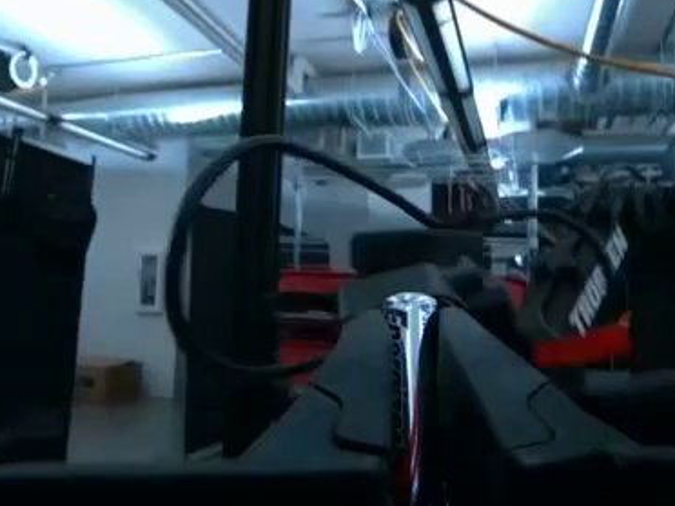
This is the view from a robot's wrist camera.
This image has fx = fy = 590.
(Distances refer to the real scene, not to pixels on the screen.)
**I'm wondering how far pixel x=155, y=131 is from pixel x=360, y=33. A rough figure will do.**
2.2 metres.

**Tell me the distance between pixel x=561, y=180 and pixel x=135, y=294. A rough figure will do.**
3.6 metres.

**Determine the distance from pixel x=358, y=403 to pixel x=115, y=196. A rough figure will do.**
5.5 metres.

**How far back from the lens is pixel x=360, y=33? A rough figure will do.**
3.6 metres.

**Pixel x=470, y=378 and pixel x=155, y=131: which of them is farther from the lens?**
Pixel x=155, y=131.

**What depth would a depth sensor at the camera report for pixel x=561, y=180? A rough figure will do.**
4.5 metres.

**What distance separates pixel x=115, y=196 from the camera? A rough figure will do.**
5.2 metres.

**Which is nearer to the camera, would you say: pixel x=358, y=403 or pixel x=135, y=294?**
Pixel x=358, y=403.

